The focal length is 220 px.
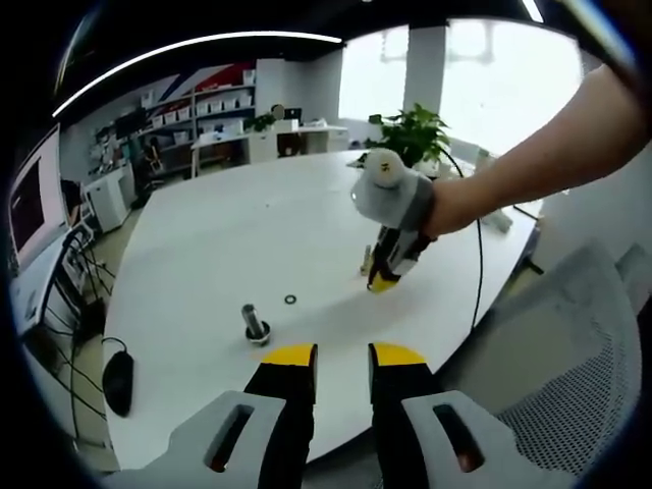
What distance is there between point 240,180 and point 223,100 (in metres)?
4.785

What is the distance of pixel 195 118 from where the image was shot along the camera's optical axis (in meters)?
3.391

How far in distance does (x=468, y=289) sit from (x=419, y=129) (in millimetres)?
765

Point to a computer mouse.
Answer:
(118, 379)

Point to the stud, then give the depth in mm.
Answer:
[253, 320], 242 mm

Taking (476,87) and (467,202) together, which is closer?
(467,202)

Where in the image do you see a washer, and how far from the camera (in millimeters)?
[291,300], 340 millimeters

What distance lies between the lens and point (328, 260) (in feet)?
1.400

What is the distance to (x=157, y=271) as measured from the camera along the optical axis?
355 mm

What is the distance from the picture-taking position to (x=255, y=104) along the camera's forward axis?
13.098 feet

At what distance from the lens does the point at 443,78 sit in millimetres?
1830

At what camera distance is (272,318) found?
1.007 feet

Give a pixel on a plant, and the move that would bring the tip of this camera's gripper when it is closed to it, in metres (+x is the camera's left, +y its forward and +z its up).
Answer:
[412,130], offset (-0.321, 0.701, 0.577)

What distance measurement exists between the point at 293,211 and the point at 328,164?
1.781 feet

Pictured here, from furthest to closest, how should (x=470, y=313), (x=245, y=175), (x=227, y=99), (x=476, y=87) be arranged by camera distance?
(x=227, y=99), (x=476, y=87), (x=245, y=175), (x=470, y=313)

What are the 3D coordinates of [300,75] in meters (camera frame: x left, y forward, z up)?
(1.024, 4.070, 4.338)

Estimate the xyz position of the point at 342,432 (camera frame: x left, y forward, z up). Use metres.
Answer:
(-0.002, 0.179, -0.208)

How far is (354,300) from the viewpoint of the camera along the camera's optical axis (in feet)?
1.142

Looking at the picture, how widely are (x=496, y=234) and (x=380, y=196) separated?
586 mm

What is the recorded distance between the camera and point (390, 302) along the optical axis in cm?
34.6

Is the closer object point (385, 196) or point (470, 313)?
point (385, 196)
